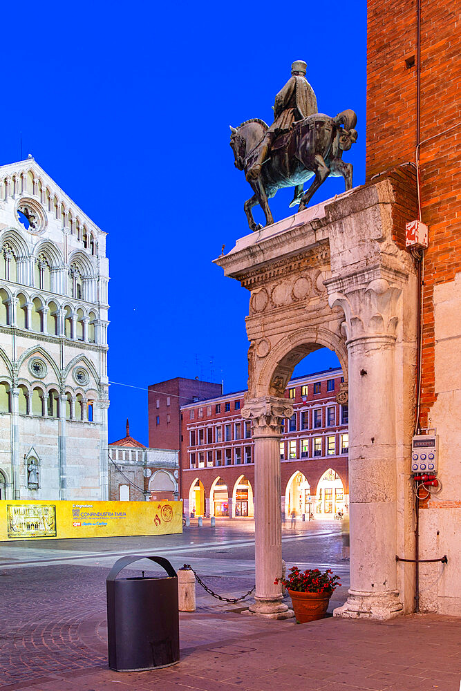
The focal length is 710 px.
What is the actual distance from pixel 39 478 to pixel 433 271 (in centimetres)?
4317

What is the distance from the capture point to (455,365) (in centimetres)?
864

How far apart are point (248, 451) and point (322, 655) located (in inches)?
2695

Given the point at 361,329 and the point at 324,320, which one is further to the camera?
the point at 324,320

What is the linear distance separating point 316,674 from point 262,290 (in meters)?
7.31

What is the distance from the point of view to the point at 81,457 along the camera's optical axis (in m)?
51.2

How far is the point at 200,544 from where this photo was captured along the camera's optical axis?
103 feet

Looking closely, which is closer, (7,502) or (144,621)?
(144,621)

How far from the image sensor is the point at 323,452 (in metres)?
65.1

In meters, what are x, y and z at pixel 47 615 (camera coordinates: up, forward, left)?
(-4.72, 12.43, 3.20)

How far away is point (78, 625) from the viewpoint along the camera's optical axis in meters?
11.0

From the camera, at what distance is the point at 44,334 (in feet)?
163

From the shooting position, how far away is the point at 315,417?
2643 inches

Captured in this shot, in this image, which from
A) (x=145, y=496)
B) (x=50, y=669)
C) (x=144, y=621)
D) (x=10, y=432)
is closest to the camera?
(x=144, y=621)

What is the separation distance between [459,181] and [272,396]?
4.71 metres

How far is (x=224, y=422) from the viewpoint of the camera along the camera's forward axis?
3073 inches

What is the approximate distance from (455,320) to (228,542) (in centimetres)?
2604

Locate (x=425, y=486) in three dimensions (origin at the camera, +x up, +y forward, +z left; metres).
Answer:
(-1.70, 8.59, -2.36)

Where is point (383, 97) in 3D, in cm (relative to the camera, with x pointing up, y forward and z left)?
(348, 995, -215)

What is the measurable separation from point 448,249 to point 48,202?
46728mm

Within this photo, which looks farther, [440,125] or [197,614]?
[197,614]

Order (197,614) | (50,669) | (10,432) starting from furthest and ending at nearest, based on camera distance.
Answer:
(10,432) > (197,614) > (50,669)

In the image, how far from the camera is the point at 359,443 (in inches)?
344
